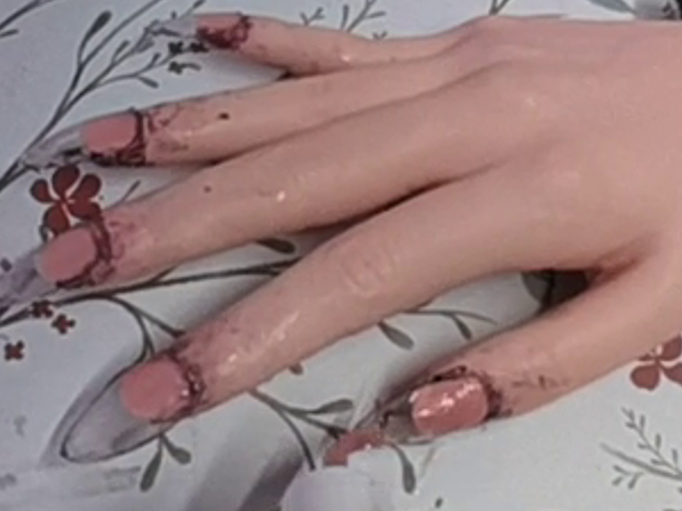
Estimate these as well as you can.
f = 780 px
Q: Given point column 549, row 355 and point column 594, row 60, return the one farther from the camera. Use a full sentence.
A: Looking at point column 549, row 355 and point column 594, row 60, the one further back is point column 594, row 60.
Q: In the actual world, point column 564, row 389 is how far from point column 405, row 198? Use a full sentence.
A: The distance separating point column 564, row 389 and point column 405, row 198 is roughly 1.9 inches.
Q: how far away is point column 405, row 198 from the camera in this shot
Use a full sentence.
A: Seen from the camera, point column 405, row 198 lies at a depth of 5.8 inches.
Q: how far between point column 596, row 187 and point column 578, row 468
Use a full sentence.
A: A straight line from point column 596, row 187 to point column 578, row 468 would be 2.2 inches long.
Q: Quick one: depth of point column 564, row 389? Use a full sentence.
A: In camera coordinates, point column 564, row 389 has a depth of 5.6 inches.
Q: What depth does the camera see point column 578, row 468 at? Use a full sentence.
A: Relative to the camera, point column 578, row 468 sits at a depth of 5.8 inches.
